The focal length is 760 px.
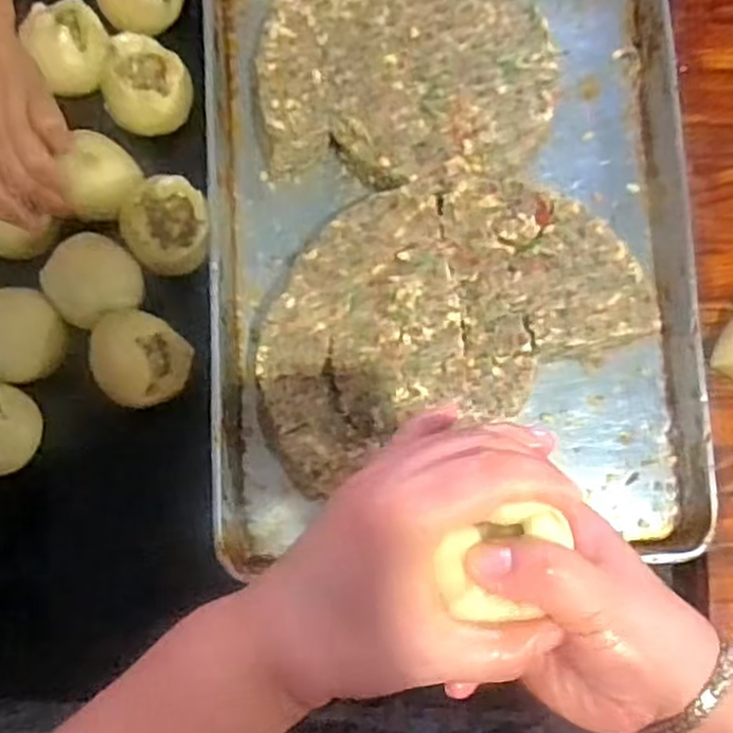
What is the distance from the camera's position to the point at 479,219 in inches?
25.02

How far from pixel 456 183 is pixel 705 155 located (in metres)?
0.22

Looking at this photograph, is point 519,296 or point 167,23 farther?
point 167,23

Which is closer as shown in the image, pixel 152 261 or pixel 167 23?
pixel 152 261

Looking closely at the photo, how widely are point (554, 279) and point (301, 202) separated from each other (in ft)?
0.78

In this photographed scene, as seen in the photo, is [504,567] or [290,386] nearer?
[504,567]

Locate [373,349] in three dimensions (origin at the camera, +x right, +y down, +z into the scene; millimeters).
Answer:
(7, -10, 619)

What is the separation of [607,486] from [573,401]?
8.0 cm

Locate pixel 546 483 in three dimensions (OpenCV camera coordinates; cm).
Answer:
(7.1, 4.8, 29.2)

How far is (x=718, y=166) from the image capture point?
66.6 centimetres

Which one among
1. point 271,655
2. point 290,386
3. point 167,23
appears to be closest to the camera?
point 271,655

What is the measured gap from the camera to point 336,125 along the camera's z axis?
26.72 inches

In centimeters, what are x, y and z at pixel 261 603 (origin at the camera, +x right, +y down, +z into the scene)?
(-4.2, 9.6, 29.4)

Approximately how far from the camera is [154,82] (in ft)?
2.27

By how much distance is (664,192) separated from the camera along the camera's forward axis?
671mm

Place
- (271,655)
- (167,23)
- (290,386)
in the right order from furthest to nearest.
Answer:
(167,23), (290,386), (271,655)

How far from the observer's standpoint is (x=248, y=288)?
0.69m

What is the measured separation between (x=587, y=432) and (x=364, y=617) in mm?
422

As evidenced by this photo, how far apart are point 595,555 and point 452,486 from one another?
76 mm

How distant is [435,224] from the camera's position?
0.64 m

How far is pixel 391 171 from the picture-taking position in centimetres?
66.3

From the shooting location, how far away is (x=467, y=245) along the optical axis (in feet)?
2.08

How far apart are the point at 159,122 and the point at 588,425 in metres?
0.46
